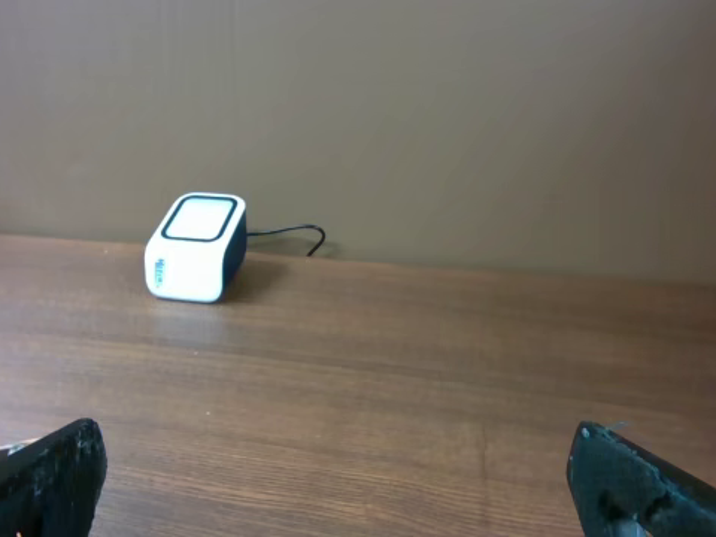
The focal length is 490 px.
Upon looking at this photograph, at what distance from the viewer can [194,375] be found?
0.41 meters

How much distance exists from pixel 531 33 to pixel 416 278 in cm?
29.3

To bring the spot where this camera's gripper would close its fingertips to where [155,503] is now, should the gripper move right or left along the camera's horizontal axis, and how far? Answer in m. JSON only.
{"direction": "left", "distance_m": 0.121}

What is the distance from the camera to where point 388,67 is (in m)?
0.54

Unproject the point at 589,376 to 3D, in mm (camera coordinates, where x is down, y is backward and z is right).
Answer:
(95, -430, 203)

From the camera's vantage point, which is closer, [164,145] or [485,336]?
[485,336]

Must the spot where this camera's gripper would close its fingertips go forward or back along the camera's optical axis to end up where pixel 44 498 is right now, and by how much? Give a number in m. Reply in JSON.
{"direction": "back", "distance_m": 0.021}

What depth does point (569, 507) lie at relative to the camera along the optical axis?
1.004 ft

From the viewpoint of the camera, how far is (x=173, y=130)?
60.0 cm

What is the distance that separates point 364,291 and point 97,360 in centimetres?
28.1

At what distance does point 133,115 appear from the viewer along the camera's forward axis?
597mm

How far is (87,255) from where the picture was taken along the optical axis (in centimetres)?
62.0

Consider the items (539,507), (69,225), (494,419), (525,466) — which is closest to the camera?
(539,507)

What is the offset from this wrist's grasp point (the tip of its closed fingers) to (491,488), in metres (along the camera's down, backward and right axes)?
(0.108, -0.222, 0.091)

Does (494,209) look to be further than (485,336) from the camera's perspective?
Yes

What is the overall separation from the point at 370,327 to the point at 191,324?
7.07 inches

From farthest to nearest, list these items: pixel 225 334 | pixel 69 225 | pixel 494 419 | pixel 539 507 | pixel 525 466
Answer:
pixel 69 225 → pixel 225 334 → pixel 494 419 → pixel 525 466 → pixel 539 507

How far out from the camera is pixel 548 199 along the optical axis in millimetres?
586

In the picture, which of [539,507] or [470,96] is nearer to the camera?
[539,507]

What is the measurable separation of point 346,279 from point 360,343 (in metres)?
0.14

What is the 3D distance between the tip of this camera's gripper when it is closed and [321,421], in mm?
283

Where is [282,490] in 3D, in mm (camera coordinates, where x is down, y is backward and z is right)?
(142, -307, -48)

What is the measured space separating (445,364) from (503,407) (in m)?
0.07

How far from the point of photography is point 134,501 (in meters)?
0.29

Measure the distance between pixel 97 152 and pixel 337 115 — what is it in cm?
32.7

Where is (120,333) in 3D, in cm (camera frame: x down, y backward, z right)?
(6.3, -46.0, -23.1)

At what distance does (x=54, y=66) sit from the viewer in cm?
58.1
